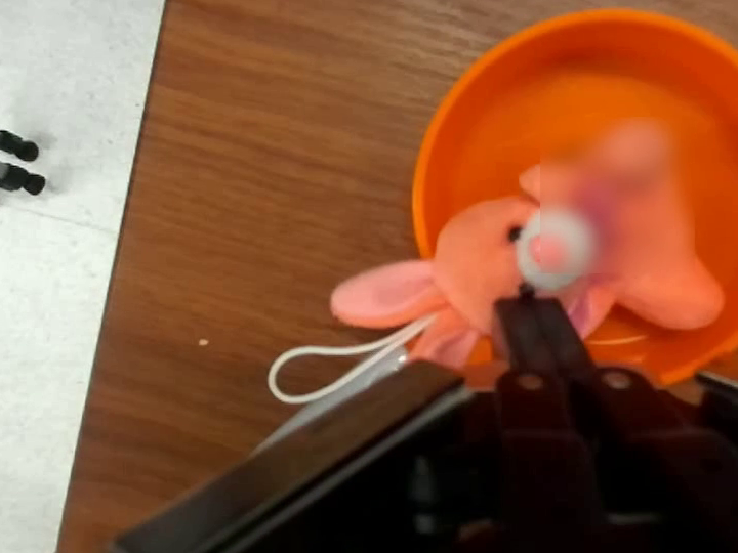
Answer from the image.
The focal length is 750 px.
**Question:** closer one? the pink plush toy at pixel <554, 246> / the surface at <248, 552>
Reply in plain English.
**Answer:** The surface at <248, 552> is closer.

**Question:** closer one? the orange bowl at pixel <732, 136> / the surface at <505, 432>
Reply in plain English.
**Answer:** The surface at <505, 432> is closer.

**Question:** closer one? the surface at <179, 289> / the surface at <668, 260>
Reply in plain English.
**Answer:** The surface at <668, 260> is closer.

**Question:** closer one? the surface at <626, 85> / the surface at <221, 175>
Reply in plain English.
**Answer:** The surface at <626, 85> is closer.

**Question:** what depth is the surface at <401, 130> at
Give it in metres. Round it. Reply in plain English.
**Answer:** Looks like 0.21 m.

